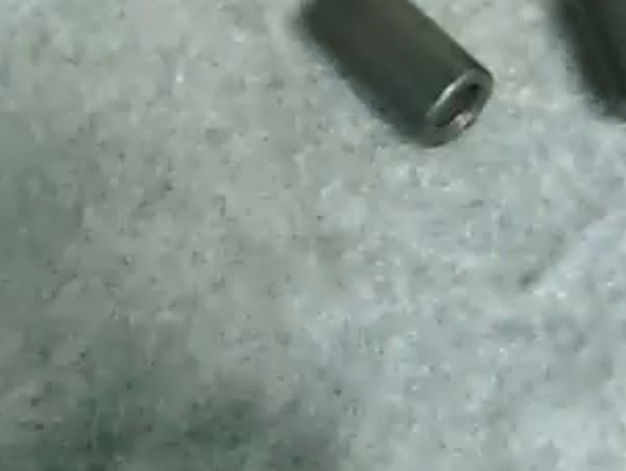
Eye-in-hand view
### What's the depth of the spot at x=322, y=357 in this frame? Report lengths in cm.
17.3cm

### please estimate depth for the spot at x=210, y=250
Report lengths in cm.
18.6cm

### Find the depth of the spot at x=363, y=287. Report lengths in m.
0.175m

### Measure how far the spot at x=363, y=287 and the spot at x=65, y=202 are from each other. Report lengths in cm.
6.4cm

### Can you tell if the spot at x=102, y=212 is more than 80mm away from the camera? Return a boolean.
true

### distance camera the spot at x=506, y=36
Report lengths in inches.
7.3in

